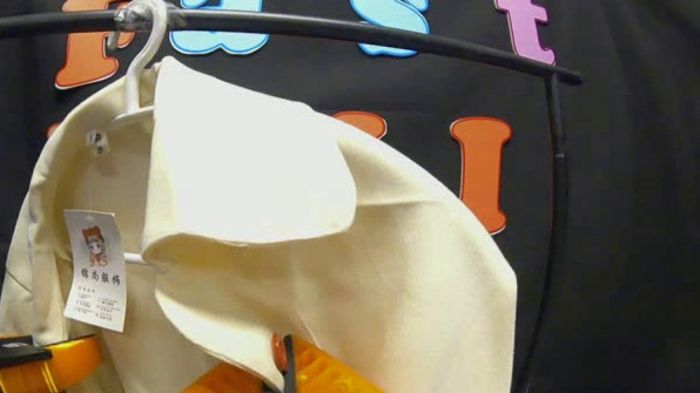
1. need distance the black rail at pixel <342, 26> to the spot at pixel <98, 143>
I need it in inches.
~8.2 inches
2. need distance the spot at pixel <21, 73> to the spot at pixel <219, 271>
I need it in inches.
~40.3 inches
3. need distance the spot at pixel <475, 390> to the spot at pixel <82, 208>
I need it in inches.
~10.9 inches
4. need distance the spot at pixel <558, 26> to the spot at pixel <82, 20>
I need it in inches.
~43.1 inches
